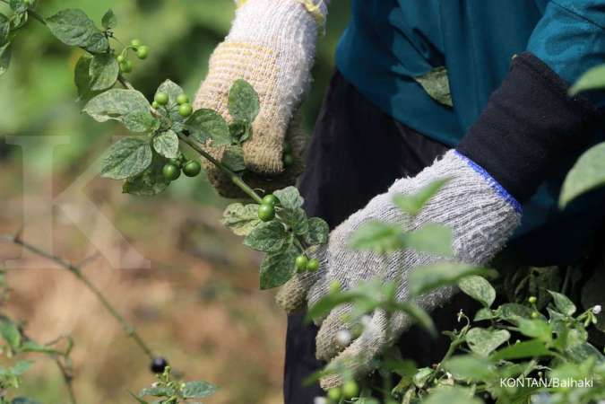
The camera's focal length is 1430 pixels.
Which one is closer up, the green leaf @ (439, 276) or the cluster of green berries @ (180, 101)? green leaf
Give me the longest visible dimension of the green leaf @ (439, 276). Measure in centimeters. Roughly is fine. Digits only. 5
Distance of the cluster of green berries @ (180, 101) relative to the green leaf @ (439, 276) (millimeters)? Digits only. 375
